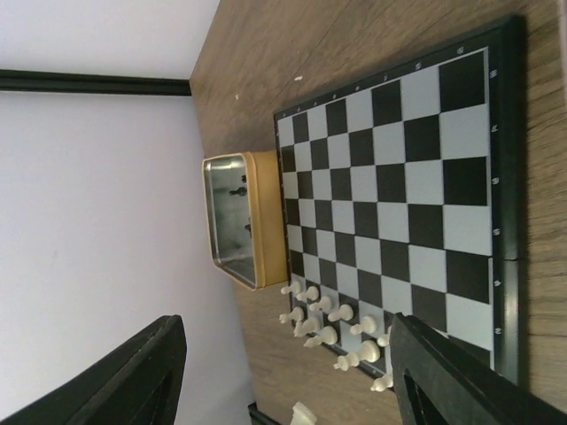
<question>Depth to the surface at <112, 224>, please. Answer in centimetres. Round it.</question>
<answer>About 69cm.</answer>
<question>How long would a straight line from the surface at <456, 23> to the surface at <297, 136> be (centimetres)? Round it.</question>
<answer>About 19cm.</answer>
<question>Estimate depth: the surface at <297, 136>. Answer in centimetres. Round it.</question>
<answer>About 39cm.</answer>
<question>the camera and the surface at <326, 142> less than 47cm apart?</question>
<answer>Yep.</answer>
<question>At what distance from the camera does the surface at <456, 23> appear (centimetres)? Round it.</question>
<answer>About 23cm.</answer>
